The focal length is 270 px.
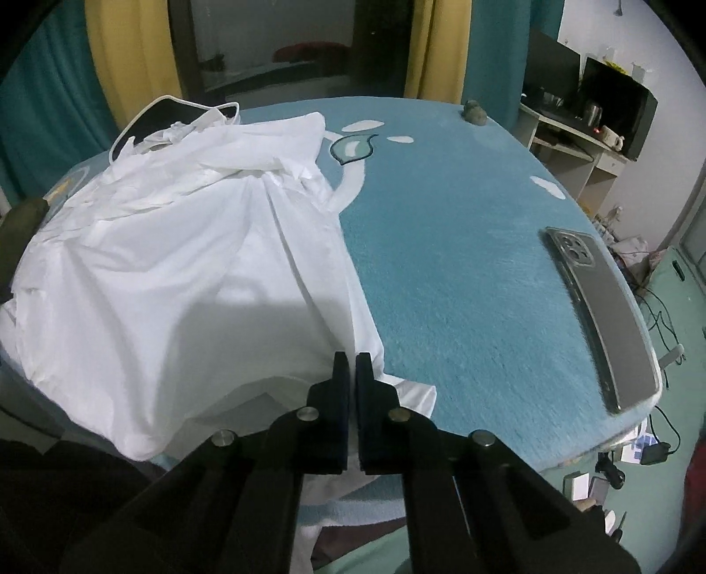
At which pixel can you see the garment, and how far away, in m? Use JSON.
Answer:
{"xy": [177, 264], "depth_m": 0.169}

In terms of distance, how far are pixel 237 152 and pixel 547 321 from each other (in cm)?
31.6

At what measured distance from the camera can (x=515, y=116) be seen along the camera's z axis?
2.180 feet

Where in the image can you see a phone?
(605, 308)

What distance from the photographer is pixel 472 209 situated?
0.665ft

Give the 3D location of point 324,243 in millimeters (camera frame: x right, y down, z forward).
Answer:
(-16, -30, 167)

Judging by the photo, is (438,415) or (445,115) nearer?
(438,415)

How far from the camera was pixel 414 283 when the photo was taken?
16.0 cm

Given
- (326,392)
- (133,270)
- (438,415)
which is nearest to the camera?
(326,392)

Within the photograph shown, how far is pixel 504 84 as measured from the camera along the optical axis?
0.58 meters

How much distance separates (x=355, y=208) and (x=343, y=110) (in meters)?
0.28

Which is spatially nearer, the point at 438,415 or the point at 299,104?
the point at 438,415

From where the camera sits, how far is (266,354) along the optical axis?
0.13 meters

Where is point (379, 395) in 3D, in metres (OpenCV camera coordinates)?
(0.010, 0.036, 0.089)

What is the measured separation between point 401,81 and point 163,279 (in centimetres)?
103.2

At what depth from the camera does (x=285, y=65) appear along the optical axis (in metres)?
0.74

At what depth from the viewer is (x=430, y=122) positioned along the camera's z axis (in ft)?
1.08

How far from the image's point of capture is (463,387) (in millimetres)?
121

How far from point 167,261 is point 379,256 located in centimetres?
15.9
